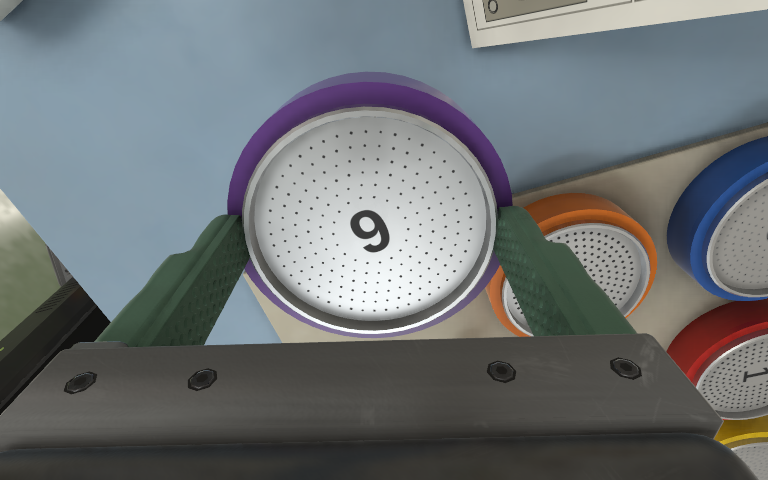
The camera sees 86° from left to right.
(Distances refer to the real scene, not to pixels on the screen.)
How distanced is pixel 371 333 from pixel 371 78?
0.343ft

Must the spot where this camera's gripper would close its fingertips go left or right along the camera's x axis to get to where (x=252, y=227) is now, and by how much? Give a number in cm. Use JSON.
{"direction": "left", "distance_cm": 4.5}

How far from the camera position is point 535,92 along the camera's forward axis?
0.838 ft

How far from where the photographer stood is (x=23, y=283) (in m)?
1.24

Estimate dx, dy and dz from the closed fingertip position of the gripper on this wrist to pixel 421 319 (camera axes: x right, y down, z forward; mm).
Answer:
(22, 37, 16)

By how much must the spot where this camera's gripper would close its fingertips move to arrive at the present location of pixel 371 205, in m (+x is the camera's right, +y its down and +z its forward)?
(0.001, -0.010, -0.004)

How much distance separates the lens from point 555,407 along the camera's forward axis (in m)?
0.06

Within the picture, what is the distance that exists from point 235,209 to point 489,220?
0.319 feet

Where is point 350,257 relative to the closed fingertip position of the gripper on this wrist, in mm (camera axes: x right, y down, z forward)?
(-8, 10, 7)

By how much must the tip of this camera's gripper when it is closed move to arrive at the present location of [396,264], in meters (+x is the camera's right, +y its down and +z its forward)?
(0.011, 0.013, 0.009)

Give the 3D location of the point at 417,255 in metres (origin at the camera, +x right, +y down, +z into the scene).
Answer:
(0.014, 0.006, 0.170)

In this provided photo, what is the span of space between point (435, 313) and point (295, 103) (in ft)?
0.33

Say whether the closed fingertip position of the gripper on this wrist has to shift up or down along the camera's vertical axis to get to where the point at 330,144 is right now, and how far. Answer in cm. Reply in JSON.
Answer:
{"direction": "up", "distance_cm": 3.1}

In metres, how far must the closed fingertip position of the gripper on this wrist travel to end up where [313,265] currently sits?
0.03

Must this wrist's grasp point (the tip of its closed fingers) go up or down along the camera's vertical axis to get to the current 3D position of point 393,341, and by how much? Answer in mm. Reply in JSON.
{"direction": "down", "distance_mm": 22}

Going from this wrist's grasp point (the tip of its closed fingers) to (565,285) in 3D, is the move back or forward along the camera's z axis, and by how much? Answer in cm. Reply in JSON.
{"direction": "back", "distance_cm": 5.3}

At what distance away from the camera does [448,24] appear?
0.776ft

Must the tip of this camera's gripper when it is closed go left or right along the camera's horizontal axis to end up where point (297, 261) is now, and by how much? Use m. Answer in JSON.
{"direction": "left", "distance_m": 0.030}

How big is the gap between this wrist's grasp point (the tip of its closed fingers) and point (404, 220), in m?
0.01

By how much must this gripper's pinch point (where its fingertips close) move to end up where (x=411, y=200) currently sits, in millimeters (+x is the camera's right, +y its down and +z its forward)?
(16, -12, -5)
